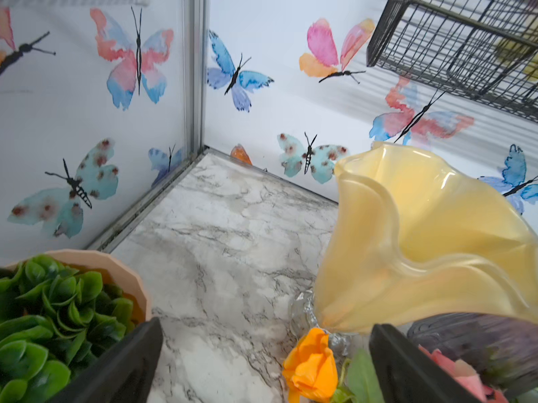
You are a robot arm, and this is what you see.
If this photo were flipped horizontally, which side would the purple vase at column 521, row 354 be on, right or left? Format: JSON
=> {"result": "left"}
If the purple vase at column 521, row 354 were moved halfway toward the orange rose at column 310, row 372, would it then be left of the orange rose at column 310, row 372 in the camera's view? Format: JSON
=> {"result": "no"}
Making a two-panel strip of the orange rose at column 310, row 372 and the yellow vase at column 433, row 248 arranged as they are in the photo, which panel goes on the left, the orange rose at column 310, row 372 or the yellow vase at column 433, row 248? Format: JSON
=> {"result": "the orange rose"}
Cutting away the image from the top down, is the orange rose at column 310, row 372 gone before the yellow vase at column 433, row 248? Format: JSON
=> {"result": "no"}
